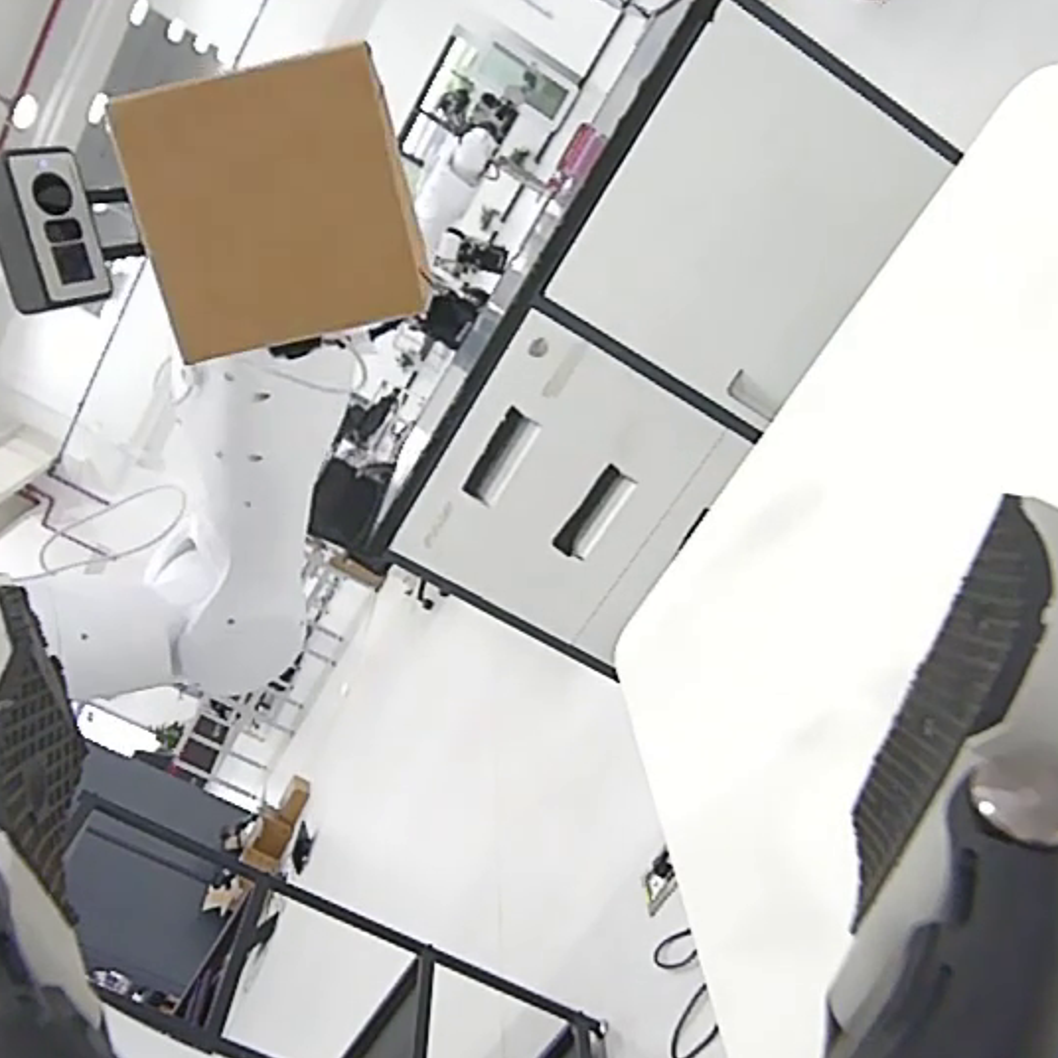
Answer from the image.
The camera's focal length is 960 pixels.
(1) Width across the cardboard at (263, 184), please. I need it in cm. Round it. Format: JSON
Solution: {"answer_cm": 8}
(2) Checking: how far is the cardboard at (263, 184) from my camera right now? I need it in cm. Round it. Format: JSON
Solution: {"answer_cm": 30}
